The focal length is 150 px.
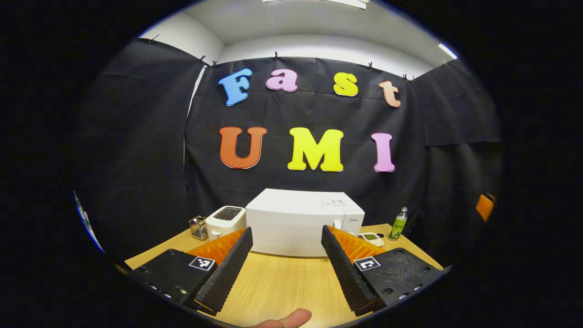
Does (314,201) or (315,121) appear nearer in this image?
(314,201)

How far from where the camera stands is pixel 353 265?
0.07 metres

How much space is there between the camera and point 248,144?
0.87m

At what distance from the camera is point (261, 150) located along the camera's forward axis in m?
0.88

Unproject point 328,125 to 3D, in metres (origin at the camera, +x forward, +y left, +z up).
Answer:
(0.867, -0.240, 0.294)

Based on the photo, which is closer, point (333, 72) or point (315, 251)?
point (315, 251)

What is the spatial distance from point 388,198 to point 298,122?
2.687ft

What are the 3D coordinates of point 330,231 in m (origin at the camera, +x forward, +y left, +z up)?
(0.127, -0.039, -0.072)

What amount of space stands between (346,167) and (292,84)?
726 mm

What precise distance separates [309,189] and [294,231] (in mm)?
458

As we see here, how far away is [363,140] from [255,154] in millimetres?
694

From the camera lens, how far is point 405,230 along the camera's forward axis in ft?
2.02

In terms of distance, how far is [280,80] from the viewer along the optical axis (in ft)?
2.79

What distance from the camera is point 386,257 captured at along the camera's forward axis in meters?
0.06

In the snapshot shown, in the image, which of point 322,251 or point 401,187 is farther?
point 401,187

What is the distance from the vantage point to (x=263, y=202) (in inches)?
19.60

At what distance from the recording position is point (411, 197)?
0.74 meters

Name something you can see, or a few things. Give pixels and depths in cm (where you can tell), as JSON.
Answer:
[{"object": "microwave", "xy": [304, 222], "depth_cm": 42.8}, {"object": "light wooden table", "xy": [282, 287]}]
